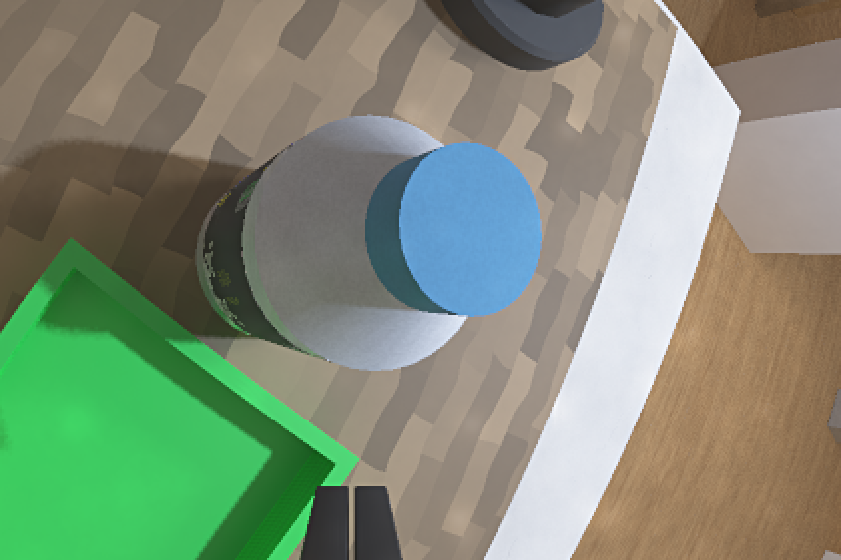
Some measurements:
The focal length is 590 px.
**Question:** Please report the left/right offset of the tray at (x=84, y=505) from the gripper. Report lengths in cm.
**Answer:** 9 centimetres left

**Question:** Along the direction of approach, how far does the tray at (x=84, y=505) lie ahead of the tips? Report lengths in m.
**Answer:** 0.06 metres

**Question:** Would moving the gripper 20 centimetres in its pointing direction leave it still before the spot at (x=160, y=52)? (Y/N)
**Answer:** N

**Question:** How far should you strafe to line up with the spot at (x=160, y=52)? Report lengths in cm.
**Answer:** 7 centimetres left

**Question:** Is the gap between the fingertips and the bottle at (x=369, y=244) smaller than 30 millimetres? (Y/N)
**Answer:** N

